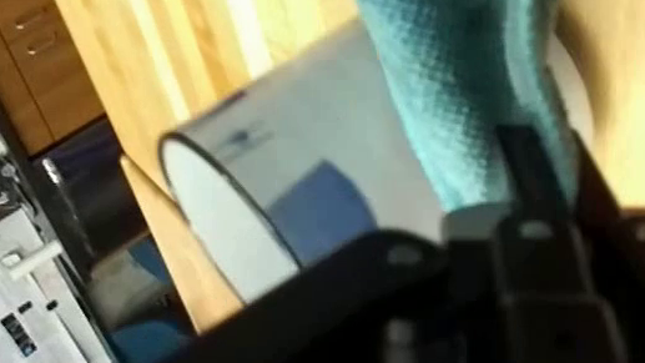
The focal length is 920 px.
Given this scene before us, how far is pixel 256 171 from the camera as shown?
0.194 metres

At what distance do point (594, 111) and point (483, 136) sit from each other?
0.087 m

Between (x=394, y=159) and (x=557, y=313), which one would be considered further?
(x=394, y=159)

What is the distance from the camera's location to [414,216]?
201mm

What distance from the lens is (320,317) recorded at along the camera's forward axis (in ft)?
0.350

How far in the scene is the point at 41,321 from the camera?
3.925 m

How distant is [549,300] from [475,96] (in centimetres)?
7.0

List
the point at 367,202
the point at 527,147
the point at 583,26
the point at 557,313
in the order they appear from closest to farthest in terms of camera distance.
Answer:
the point at 557,313, the point at 527,147, the point at 367,202, the point at 583,26

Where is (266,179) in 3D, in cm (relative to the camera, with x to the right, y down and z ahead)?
(-1.2, -0.1, 19.3)

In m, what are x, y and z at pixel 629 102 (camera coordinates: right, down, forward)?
(0.078, -0.020, 0.228)

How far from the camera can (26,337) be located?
12.910 ft

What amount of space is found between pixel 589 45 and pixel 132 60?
429 millimetres

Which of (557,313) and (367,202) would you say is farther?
(367,202)

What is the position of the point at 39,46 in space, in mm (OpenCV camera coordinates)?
(-867, -418, 2841)

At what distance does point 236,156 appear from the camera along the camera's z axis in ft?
0.646

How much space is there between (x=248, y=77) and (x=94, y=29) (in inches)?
9.72

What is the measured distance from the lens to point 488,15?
6.47 inches

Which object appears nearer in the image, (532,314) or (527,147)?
(532,314)

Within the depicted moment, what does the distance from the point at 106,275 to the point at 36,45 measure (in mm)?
1170

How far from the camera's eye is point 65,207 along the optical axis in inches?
128.94

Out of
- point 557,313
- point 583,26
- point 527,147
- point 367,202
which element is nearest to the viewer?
point 557,313

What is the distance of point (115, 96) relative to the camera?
2.346 feet

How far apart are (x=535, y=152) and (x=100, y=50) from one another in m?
0.560
